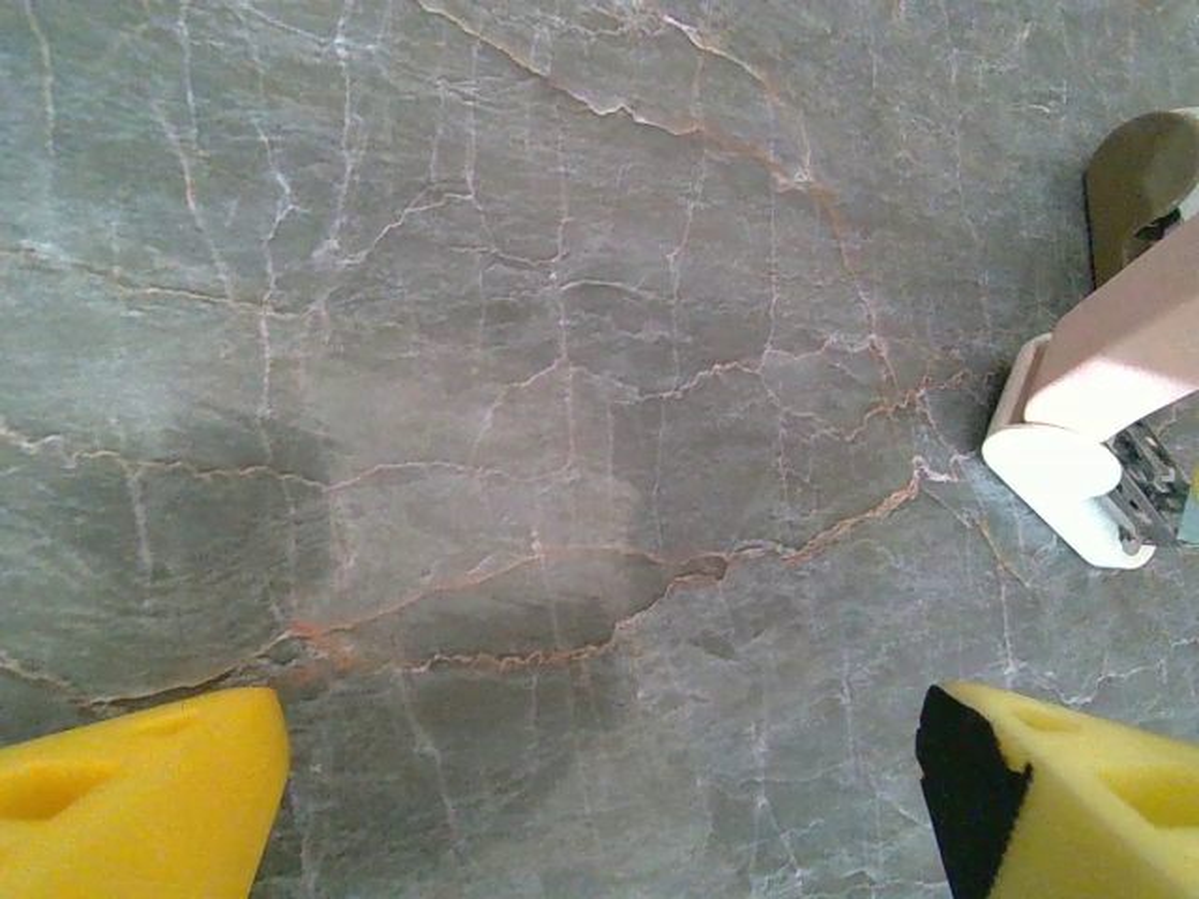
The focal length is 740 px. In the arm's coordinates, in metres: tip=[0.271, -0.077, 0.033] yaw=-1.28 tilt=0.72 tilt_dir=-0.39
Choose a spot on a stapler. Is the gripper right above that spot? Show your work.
Stapler: pixel (1072, 444)
Going straight down, the gripper lands at: (523, 685)
Offset right in the image ≈ 0.108 m
Offset up in the image ≈ 0.039 m
Image right, in the arm's axes = (cos(yaw), sin(yaw)) = (cos(-1.28), sin(-1.28)) = (0.287, -0.958)
Image up, in the arm's axes = (-sin(yaw), cos(yaw)) = (0.958, 0.287)
Move = offset right × image right + offset up × image up = 0.108 × (0.287, -0.958) + 0.039 × (0.958, 0.287) = (0.068, -0.092) m
New position = tip + move = (0.271, -0.077) + (0.068, -0.092) = (0.339, -0.169) m
Distance to move = √(0.068² + (-0.092)²) = 0.114 m
Lined up (within 0.02 m)? 0.114 ≥ 0.02, so no
